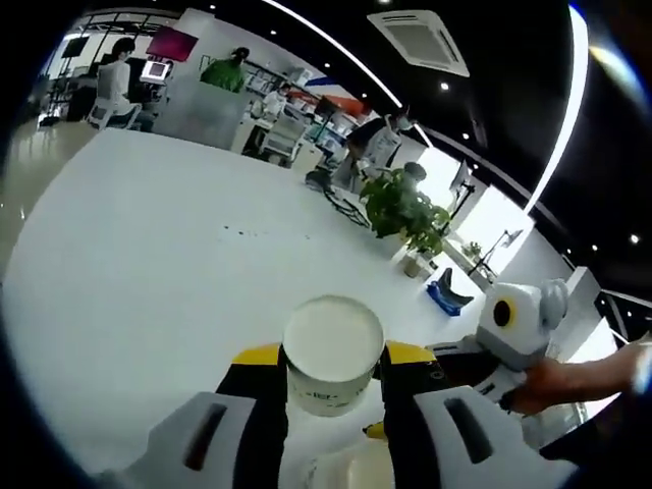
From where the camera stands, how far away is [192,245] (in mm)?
325

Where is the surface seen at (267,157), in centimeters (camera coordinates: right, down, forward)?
(-88.3, -118.3, 271.4)

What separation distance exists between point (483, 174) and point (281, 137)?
16.275 ft

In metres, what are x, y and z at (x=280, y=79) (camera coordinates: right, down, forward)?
(-1.204, -3.876, 3.920)

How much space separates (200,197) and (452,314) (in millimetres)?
898

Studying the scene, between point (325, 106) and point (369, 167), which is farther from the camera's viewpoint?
point (325, 106)

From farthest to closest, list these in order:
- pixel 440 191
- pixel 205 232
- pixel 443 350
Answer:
pixel 440 191, pixel 205 232, pixel 443 350

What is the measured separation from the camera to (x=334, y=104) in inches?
134.85

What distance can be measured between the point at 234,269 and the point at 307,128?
2.820m

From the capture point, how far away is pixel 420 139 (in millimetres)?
5599

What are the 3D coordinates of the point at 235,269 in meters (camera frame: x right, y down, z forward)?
(-0.167, 0.046, 0.347)

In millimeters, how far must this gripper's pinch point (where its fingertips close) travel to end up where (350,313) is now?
31

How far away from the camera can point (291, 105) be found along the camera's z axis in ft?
14.429

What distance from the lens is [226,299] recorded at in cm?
28.8

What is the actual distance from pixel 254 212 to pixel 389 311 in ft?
1.420

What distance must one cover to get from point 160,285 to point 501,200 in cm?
606.2

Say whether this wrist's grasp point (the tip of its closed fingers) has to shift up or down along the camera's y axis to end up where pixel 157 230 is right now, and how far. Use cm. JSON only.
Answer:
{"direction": "up", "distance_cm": 7.2}

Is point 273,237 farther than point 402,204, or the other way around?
point 402,204

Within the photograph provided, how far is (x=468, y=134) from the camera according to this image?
142.60 inches

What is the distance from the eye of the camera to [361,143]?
1.492m

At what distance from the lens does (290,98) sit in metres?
4.330

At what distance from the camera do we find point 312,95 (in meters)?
4.441

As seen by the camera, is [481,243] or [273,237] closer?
[273,237]

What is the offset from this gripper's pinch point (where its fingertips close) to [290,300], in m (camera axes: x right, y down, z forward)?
(-0.069, 0.050, 0.242)

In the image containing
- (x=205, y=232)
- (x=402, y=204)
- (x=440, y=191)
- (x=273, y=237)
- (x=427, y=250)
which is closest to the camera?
(x=205, y=232)

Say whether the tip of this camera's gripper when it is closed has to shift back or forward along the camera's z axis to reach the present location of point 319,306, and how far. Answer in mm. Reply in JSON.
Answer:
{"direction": "back", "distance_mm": 22}

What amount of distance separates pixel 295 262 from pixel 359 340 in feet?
1.267
